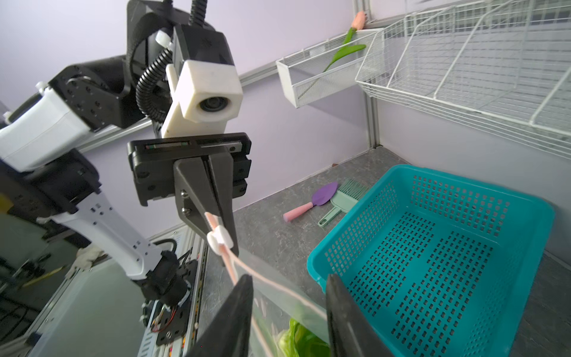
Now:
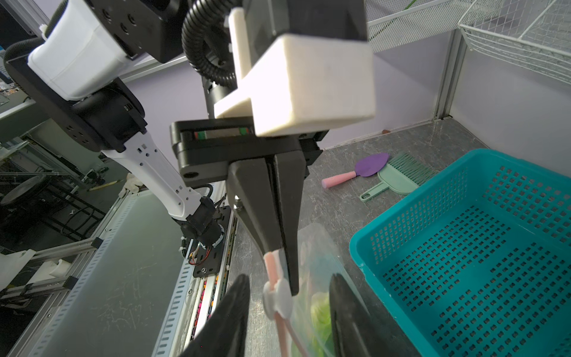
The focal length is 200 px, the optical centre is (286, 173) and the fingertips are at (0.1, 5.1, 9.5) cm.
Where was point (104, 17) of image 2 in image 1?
[76, 107]
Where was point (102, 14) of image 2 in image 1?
[75, 105]
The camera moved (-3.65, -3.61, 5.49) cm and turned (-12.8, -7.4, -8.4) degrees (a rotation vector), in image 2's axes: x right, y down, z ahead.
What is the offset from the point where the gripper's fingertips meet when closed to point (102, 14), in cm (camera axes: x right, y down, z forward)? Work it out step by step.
Same point in image 1: (75, 105)
Lens distortion: small, but non-square pixels can throw off triangulation
Estimated depth ≈ 14.3 cm
Right of the camera ≈ -13.2 cm
Down from the camera ≈ -10.6 cm
Offset = (right, down, depth) - fingertips = (-13.2, -10.6, 14.3) - (0.1, 5.1, 9.5) = (-13.3, -15.7, 4.8) cm
Is that point where the fingertips would close? no
